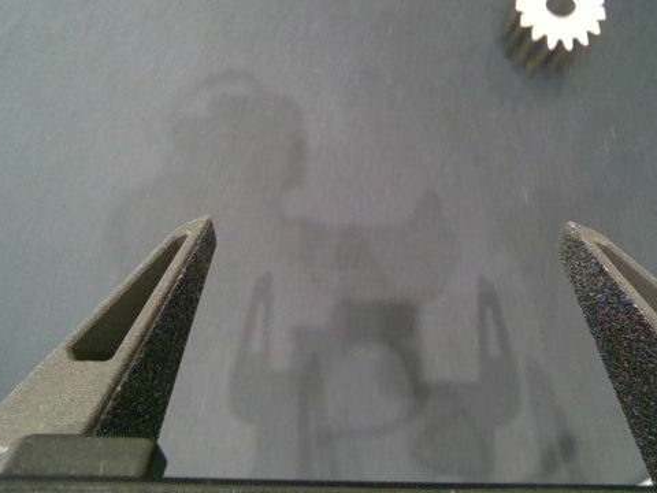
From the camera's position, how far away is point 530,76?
22.5 centimetres

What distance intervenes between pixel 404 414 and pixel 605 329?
0.126 metres

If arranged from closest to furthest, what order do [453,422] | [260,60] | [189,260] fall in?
[189,260] → [453,422] → [260,60]

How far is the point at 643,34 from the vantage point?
8.92 inches

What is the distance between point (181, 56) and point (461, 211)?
0.162m

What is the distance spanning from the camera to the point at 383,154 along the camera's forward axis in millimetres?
221

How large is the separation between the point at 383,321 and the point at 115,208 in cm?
14.1

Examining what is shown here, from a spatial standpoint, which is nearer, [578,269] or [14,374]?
[578,269]

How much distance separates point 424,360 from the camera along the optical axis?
0.684 feet

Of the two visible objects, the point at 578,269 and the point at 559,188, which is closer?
the point at 578,269

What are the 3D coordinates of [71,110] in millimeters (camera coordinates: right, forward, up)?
(-128, 226, 68)

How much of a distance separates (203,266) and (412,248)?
123 millimetres

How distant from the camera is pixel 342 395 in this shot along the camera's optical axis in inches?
8.16

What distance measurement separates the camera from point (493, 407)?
0.205 m

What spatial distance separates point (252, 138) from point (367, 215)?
0.069 meters

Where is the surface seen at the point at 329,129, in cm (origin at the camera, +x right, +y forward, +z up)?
(0.1, 22.3, 5.9)

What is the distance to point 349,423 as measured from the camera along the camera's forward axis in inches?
8.10

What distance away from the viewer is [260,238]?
21.7 cm

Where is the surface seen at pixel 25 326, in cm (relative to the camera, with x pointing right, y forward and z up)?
(-14.1, 21.3, -3.8)

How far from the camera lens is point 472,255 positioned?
21.4cm

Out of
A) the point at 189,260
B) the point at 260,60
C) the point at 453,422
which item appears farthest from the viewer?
the point at 260,60

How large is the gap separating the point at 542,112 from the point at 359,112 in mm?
94

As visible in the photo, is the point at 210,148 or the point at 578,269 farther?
the point at 210,148
